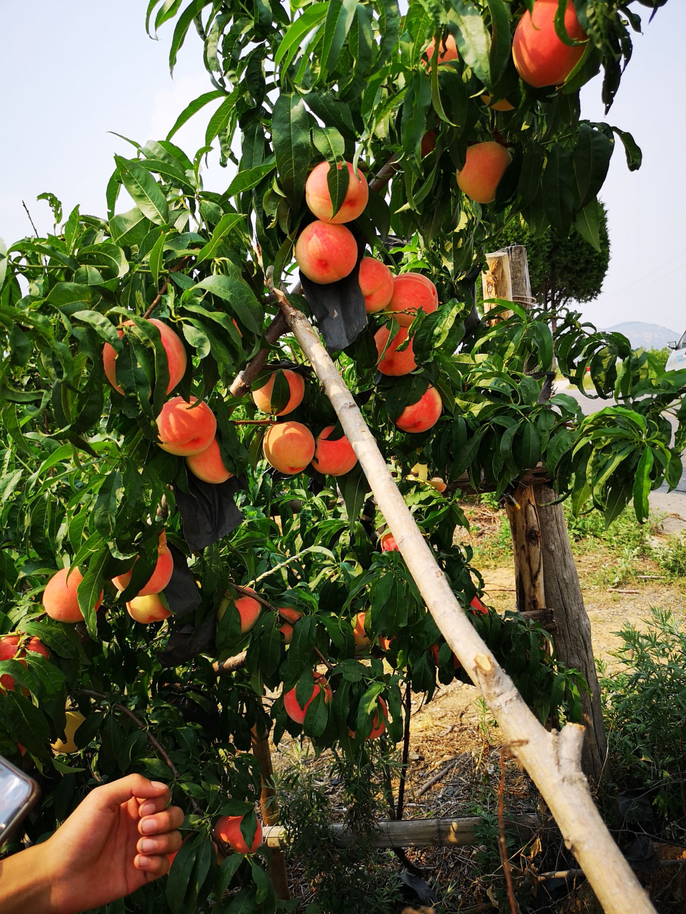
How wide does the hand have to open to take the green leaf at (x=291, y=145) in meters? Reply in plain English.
Approximately 0.04 meters.
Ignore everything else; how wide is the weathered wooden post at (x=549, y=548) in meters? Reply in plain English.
About 0.12 meters, judging by the image.
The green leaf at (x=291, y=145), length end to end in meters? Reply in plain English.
Maybe 0.13 meters.
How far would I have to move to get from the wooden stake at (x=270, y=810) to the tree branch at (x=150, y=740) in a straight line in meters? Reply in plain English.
About 0.62 meters apart.
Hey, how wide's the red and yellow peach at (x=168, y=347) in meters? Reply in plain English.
Looks like 0.09 meters.
